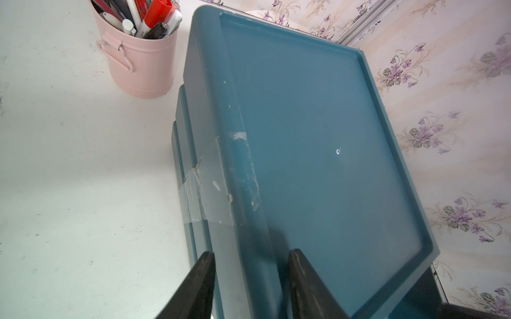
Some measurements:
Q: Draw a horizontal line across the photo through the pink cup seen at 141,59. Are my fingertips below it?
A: Yes.
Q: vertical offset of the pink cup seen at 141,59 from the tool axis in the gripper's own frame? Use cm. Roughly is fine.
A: Up by 9 cm.
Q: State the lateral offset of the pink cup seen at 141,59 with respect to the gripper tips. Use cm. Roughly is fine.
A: Left by 14 cm.
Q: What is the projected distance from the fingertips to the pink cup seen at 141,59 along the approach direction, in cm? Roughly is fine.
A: 19 cm.
